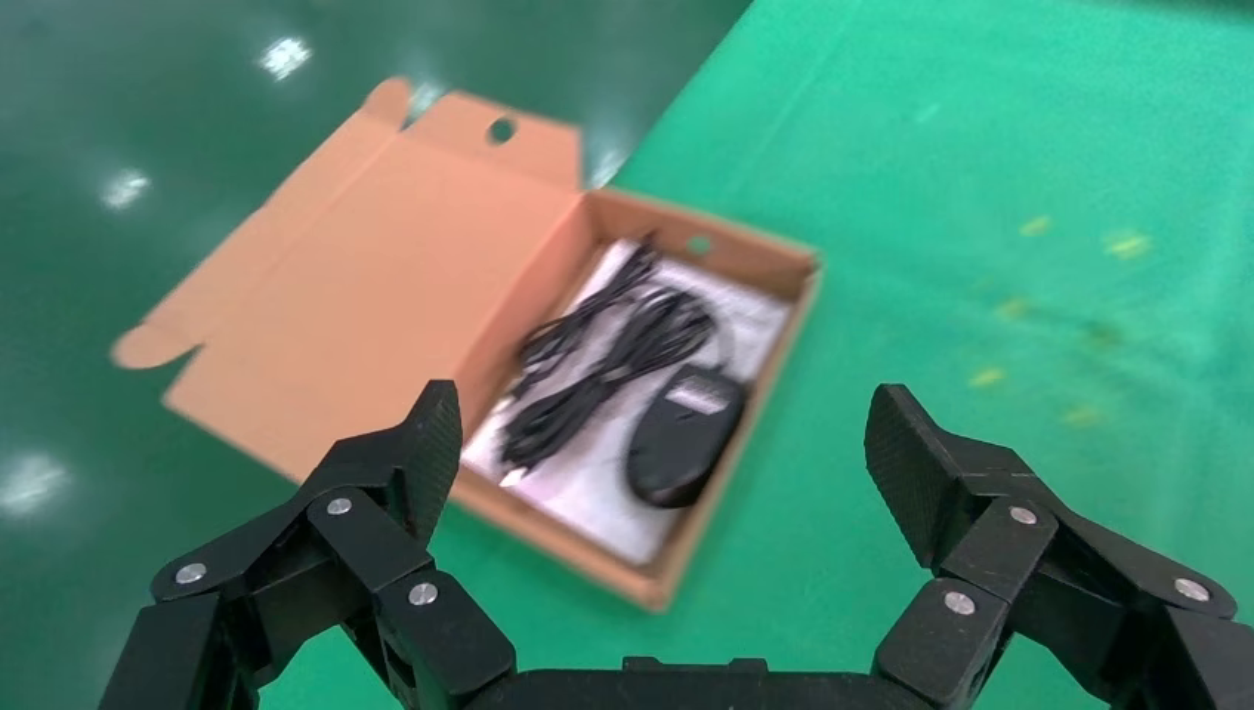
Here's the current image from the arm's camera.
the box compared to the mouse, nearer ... The mouse.
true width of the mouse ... 5.3 cm.
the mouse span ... 9.5 cm.
